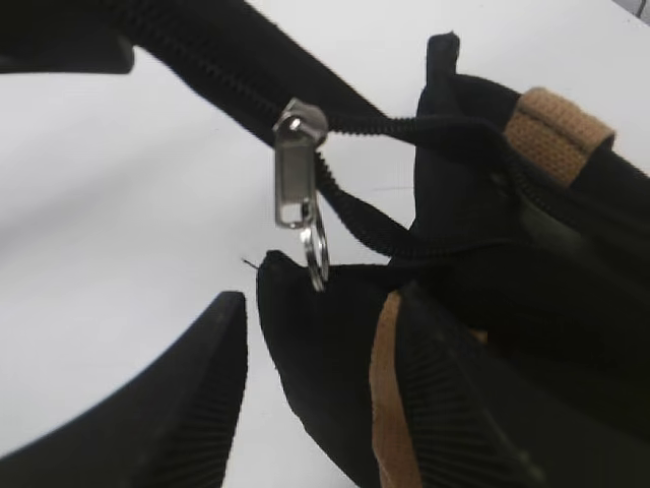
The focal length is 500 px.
1. In the wrist camera image, what side-to-side and up-down translation aligns the tool tip with the tan strap at 549,131? [inches] Answer in a sentence.
The sideways and vertical offset from the gripper's axis to the tan strap at 549,131 is 2.9 inches to the right and 1.4 inches up.
2. Is the bag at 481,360 found on the right side of the jaws from the camera's view? True or false?
True
3. how far forward must the claw go to be level with the tan strap at 549,131
[inches] Answer in a sentence.
The tan strap at 549,131 lies ahead of the gripper tips, along the gripper axis, by 2.1 inches.
